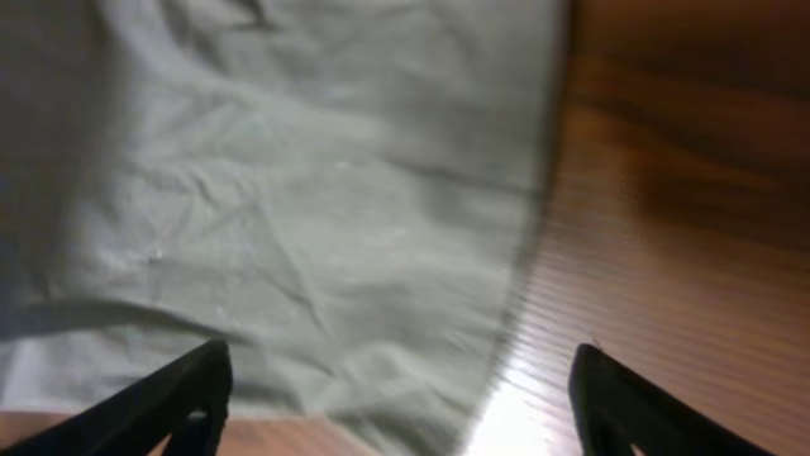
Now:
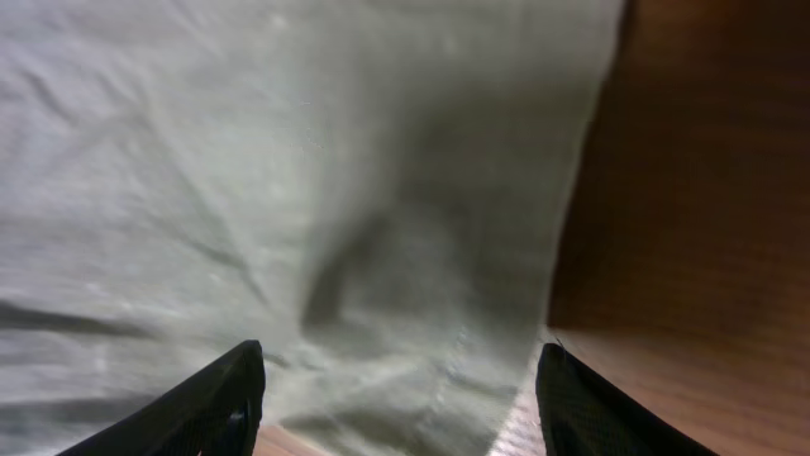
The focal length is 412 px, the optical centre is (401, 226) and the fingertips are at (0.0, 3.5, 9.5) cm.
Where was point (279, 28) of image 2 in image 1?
[342, 168]
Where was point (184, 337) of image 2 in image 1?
[269, 348]
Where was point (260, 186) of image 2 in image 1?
[325, 256]
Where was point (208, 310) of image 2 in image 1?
[285, 332]
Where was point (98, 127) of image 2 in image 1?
[231, 211]
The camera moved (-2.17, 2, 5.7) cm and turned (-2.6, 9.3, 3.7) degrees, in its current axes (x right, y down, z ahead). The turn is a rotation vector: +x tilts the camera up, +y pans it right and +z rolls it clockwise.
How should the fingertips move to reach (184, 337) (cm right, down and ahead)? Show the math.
In image 1: (269, 348)
Lens distortion: small, but the point shifts too little to triangulate reliably
Depth by eye ≈ 14.4 cm
Right of the camera = (x - centre x) * depth / focal length = (184 - 401) * 14.4 / 412 = -7.6 cm
Down from the camera = (y - centre y) * depth / focal length = (337 - 226) * 14.4 / 412 = 3.9 cm
From the fingertips = (right, down, depth) - fingertips = (-7.6, 3.9, 14.4) - (0.0, 3.5, 9.5) = (-7.6, 0.4, 4.9) cm
If I closed now, would that point be between the fingertips? no
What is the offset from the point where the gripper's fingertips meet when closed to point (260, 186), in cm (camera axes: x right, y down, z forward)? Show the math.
In image 1: (325, 256)
Lens distortion: small
Corrected for the turn = (325, 256) rotated by (2.6, -9.3, -3.7) degrees = (255, 245)
Parallax in y = 245 - 186 = 59 px
Pixels from centre = 245 - 226 = 19 px
Depth = (focal length * move down - pixels from centre * move ahead) / parallax = (412 * 2 - 19 * 5.7) / 59 = (824 - 108.3) / 59 = 715.7 / 59 = 12.1 cm
Right of the camera = (x - centre x) * depth / focal length = (260 - 401) * 12.1 / 412 = -4.1 cm
Down from the camera = (y - centre y) * depth / focal length = (186 - 226) * 12.1 / 412 = -1.2 cm
From the fingertips = (right, down, depth) - fingertips = (-4.1, -1.2, 12.1) - (0.0, 3.5, 9.5) = (-4.1, -4.7, 2.6) cm
If I closed now, would that point be between the fingertips? no
